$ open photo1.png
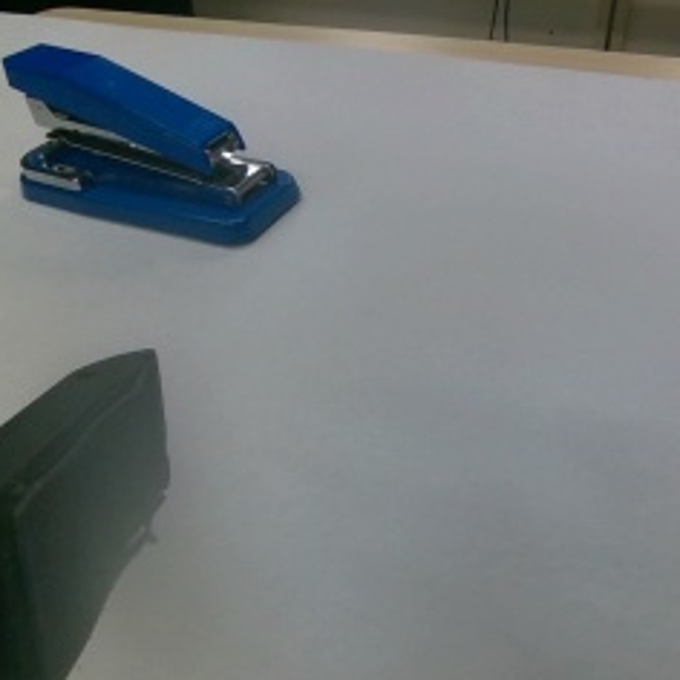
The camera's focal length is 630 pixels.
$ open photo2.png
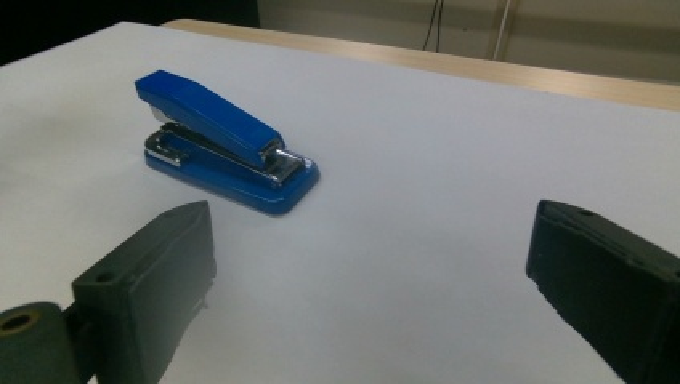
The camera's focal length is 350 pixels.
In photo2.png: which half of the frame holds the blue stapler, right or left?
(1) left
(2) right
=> 1
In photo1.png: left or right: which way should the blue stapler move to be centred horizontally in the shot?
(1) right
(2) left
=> 1
